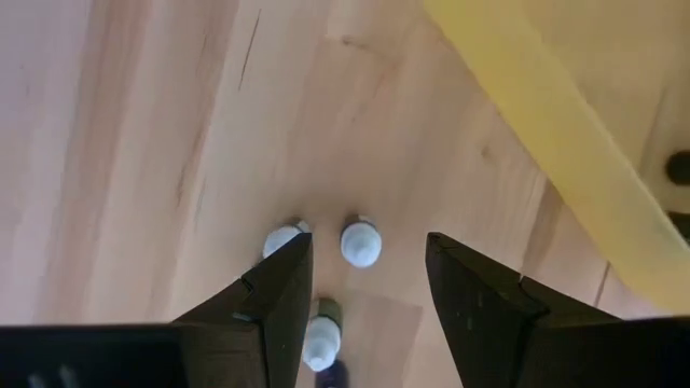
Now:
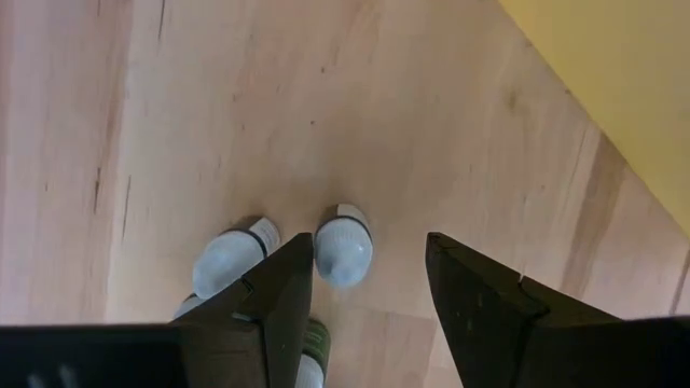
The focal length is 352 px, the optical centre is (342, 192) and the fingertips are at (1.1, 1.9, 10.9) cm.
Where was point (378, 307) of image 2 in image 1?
[380, 293]
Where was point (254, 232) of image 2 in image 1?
[300, 227]
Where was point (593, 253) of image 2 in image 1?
[540, 263]
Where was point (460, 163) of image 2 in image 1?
[447, 192]
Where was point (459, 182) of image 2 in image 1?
[446, 205]
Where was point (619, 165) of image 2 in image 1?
[558, 202]
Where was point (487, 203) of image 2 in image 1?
[465, 221]
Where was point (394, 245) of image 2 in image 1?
[397, 245]
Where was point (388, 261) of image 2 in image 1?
[391, 258]
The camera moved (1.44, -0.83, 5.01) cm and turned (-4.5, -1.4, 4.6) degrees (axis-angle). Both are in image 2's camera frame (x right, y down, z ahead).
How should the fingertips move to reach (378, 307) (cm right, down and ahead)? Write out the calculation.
In image 1: (380, 293)
Lens distortion: small
Without the rotation = (380, 293) rotated by (4.5, 1.4, -4.6) degrees = (395, 260)
Parallax in y = 260 - 307 = -47 px
Pixels from centre = 260 - 192 = 68 px
Depth = (focal length · move down - pixels from centre · move ahead) / parallax = (352 · (-0.83) - 68 · 5.01) / (-47) = (-292.16 - 340.68) / (-47) = -632.84 / (-47) = 13.5 cm
Right of the camera = (x - centre x) · depth / focal length = (378 - 342) · 13.5 / 352 = 1.4 cm
Down from the camera = (y - centre y) · depth / focal length = (307 - 192) · 13.5 / 352 = 4.4 cm
Offset = (right, down, depth) - fingertips = (1.4, 4.4, 13.5) - (1.1, 1.9, 10.9) = (0.3, 2.5, 2.6) cm
Is that point where the fingertips would close? no
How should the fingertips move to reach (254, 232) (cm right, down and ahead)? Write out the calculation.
In image 1: (300, 227)
Lens distortion: small
Without the rotation = (300, 227) rotated by (4.5, 1.4, -4.6) degrees = (311, 202)
Parallax in x = 311 - 254 = 57 px
Pixels from centre = 311 - 342 = -31 px
Depth = (focal length · move right - pixels from centre · move ahead) / parallax = (352 · 1.44 - (-31) · 5.01) / 57 = (506.88 - (-155.31)) / 57 = 662.19 / 57 = 11.6 cm
Right of the camera = (x - centre x) · depth / focal length = (254 - 342) · 11.6 / 352 = -2.9 cm
Down from the camera = (y - centre y) · depth / focal length = (232 - 192) · 11.6 / 352 = 1.3 cm
Offset = (right, down, depth) - fingertips = (-2.9, 1.3, 11.6) - (1.1, 1.9, 10.9) = (-4.0, -0.6, 0.7) cm
Is that point where the fingertips would close? maybe
